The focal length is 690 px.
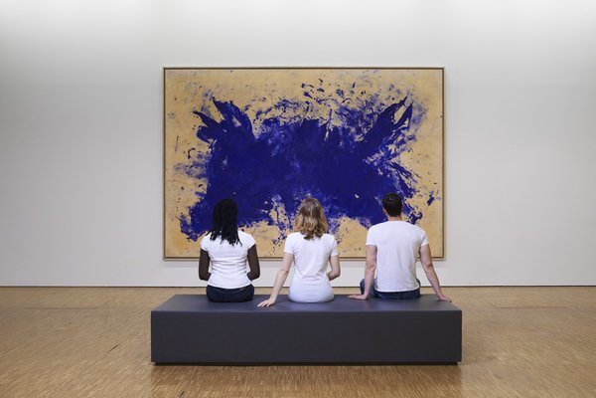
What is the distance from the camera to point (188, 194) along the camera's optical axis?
11.3 m

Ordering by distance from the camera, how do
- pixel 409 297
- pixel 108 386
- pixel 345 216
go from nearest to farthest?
pixel 108 386
pixel 409 297
pixel 345 216

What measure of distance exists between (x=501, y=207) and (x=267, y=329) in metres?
6.73

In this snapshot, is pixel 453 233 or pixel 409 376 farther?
pixel 453 233

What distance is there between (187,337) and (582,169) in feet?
26.7

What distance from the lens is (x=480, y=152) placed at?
37.6ft

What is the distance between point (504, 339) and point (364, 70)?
5758 mm

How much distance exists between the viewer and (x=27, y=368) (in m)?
5.86

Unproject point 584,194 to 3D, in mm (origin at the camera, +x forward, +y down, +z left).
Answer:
(11453, -75, -4787)

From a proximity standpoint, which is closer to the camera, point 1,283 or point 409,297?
point 409,297

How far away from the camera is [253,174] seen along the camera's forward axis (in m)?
11.3

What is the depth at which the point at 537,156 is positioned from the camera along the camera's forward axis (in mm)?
11445

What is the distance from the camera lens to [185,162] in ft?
37.3

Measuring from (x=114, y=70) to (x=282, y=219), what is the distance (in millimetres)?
3774

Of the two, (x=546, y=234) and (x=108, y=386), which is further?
(x=546, y=234)

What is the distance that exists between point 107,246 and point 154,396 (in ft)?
22.3

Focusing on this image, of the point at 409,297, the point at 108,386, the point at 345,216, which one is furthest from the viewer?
the point at 345,216

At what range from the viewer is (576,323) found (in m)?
7.95

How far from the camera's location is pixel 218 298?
247 inches

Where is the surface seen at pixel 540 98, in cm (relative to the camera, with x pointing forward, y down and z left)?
(1148, -169, -407)

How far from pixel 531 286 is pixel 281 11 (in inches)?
243

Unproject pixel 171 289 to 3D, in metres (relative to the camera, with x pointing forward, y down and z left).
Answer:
(11.22, 1.47, 2.07)

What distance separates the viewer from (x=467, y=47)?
37.8 ft
